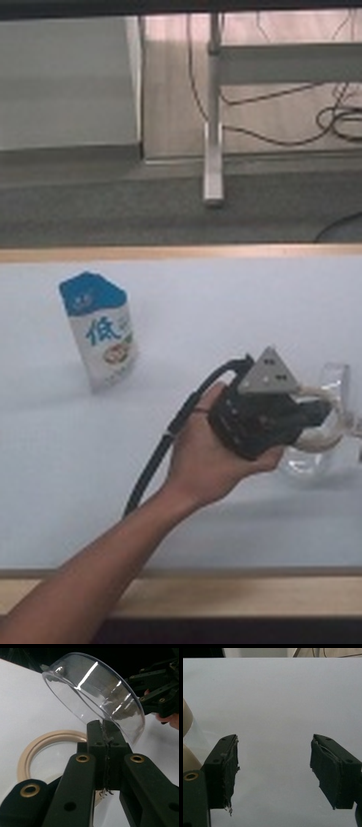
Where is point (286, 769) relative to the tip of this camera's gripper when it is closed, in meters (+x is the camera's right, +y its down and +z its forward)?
(0.016, 0.030, 0.074)

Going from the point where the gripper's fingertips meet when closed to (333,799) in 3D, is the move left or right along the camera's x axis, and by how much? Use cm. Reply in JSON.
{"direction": "right", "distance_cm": 2.7}

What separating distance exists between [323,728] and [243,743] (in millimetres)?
111

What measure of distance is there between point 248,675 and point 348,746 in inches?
10.45

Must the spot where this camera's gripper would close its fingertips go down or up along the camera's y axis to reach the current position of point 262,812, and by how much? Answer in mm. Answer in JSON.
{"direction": "down", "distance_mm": 66}

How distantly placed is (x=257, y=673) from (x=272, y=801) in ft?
0.965

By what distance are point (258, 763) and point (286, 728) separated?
0.069m

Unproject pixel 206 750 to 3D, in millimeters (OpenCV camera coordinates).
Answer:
(-91, 18, 218)

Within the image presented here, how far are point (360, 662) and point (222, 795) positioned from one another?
1.272 ft

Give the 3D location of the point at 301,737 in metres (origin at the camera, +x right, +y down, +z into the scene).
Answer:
(0.039, 0.000, 0.219)

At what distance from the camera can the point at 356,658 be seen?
1.198 ft

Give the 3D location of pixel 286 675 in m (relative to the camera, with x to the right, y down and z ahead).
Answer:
(0.030, -0.131, 0.345)

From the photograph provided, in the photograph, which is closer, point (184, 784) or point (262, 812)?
point (184, 784)

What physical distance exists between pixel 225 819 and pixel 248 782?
1.70 inches

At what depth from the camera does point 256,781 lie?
0.590 feet

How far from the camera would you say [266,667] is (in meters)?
0.386

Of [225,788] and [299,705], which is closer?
[225,788]

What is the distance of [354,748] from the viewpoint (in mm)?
199

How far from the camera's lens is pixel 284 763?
193mm

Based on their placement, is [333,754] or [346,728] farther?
[346,728]

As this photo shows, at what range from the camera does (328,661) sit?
1.215 feet

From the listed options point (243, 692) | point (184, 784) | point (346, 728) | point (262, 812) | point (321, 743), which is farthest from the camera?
point (243, 692)

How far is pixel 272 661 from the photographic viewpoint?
1.333 feet

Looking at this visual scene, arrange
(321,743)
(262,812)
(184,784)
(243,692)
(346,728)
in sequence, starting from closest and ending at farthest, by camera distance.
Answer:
(184,784)
(321,743)
(262,812)
(346,728)
(243,692)

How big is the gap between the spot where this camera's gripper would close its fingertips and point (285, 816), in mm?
79

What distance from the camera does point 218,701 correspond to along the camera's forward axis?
301 mm

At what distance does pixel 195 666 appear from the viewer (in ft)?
1.461
